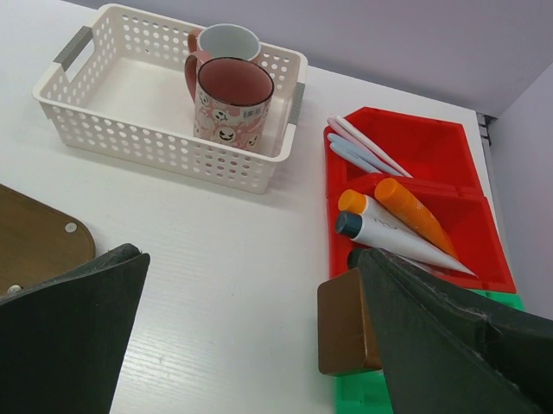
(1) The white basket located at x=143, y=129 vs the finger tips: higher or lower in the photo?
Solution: higher
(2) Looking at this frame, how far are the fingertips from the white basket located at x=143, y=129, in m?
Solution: 0.312 metres
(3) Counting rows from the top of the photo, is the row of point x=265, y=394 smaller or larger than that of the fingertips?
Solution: larger
